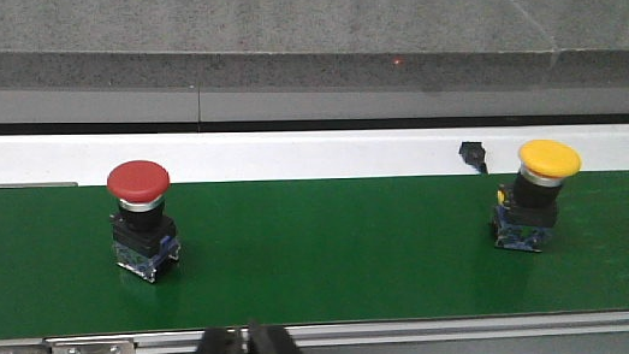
**Question:** From the camera's angle, does the yellow button at x=547, y=158 head right if it's pushed at the red button at x=136, y=182?
**Answer:** no

**Question:** If the gripper were lined up over the red button at x=136, y=182 but meant to reach the yellow button at x=547, y=158, which way should it shift in the image, right or left?
**Answer:** right

